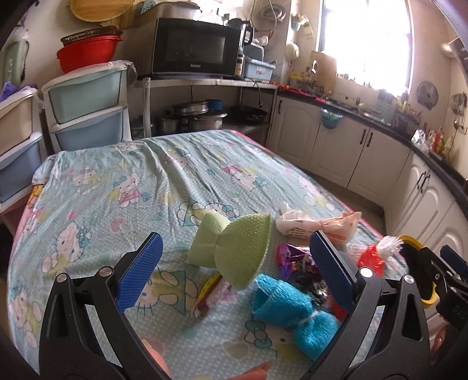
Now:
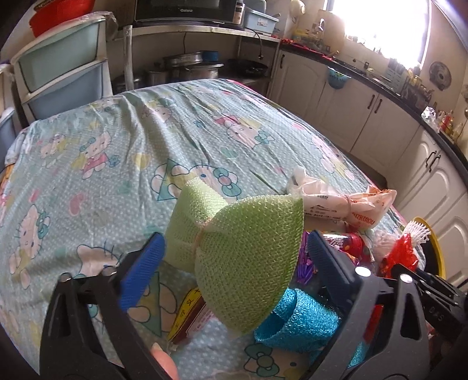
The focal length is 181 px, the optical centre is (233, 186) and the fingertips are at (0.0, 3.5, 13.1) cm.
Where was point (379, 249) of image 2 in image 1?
[352, 258]
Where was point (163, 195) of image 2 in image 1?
[186, 222]
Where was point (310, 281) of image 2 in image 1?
[291, 277]
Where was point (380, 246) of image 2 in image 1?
[353, 255]
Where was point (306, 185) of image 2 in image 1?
[286, 214]
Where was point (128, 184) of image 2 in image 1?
[160, 214]
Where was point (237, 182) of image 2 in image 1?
[239, 215]
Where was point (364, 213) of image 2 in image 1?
[336, 232]
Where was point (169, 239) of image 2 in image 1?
[194, 246]
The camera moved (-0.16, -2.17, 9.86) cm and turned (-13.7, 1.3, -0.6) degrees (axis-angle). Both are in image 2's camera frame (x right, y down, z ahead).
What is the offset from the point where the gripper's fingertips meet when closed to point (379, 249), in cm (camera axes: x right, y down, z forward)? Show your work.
In image 1: (352, 258)
Lens distortion: too large to triangulate
Depth by eye ≈ 17.8 cm
Right of the camera ≈ 20.3 cm
Down from the camera ≈ 8.9 cm
Offset = (right, down, depth) - fingertips = (20.3, 8.9, 17.8) - (0.0, 3.5, 13.1) = (20.3, 5.4, 4.7) cm
Between the fingers? no
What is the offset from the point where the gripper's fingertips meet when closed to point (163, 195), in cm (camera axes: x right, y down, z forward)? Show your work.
In image 1: (186, 222)
Lens distortion: too large to triangulate
Depth by eye ≈ 21.1 cm
Right of the camera ≈ -8.7 cm
Down from the camera ≈ 1.1 cm
Offset = (right, down, depth) - fingertips = (-8.7, 1.1, 21.1) - (0.0, 3.5, 13.1) = (-8.7, -2.4, 8.0) cm
Between the fingers? no
